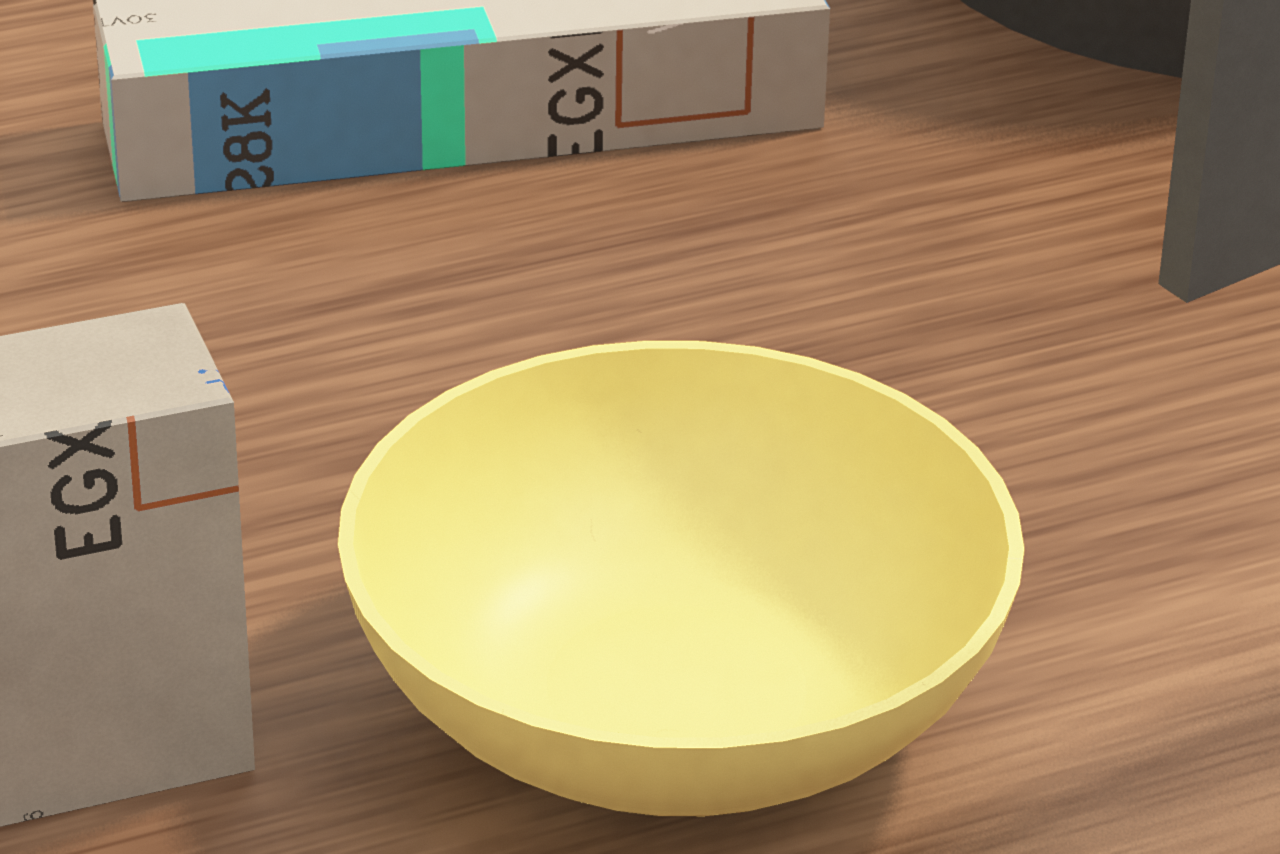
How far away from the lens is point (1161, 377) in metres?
0.86

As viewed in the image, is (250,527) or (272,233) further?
(272,233)

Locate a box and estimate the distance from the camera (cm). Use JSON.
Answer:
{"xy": [437, 83], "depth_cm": 92.0}

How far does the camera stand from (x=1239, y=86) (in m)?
0.66

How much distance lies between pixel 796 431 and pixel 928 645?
0.06m

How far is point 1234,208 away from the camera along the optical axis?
0.68 m

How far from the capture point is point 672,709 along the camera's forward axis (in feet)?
2.46

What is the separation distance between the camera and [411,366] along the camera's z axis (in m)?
0.86

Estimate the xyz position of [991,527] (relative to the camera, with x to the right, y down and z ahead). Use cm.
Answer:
(7.2, 2.1, 74.6)

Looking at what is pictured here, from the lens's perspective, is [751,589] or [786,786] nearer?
[786,786]

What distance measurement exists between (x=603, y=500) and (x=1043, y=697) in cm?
10.5

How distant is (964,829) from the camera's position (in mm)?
727

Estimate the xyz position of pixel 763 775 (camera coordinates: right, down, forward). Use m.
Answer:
(0.023, 0.066, 0.686)

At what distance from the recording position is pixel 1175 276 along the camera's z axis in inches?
26.94

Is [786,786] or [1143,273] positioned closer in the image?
[786,786]

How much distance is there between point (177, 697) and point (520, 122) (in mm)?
258

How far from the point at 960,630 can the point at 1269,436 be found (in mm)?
134

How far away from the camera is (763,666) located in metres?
0.76
